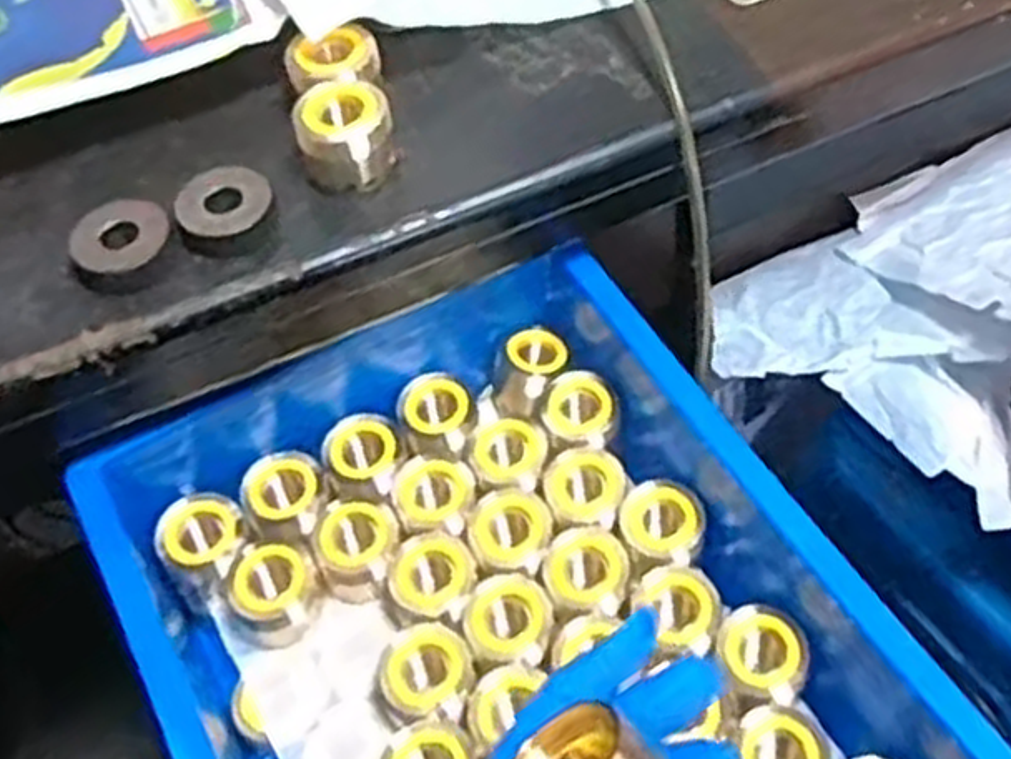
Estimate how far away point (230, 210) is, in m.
0.49
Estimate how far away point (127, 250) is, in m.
0.47
